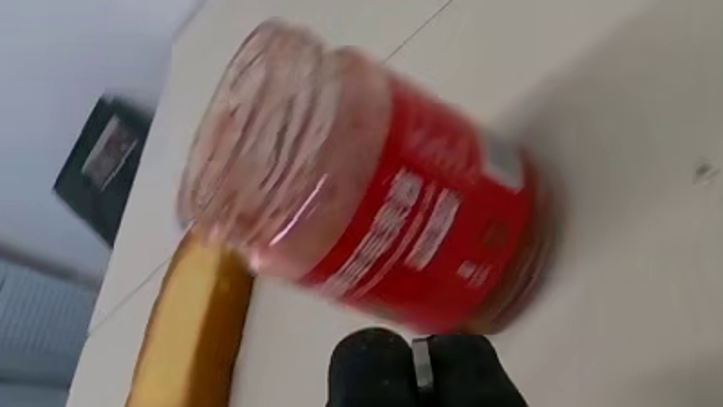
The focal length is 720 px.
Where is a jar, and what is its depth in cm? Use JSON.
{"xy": [351, 187], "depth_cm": 15.2}
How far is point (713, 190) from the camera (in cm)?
14.7
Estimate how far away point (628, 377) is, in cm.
15.0
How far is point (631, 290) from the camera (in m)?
0.157
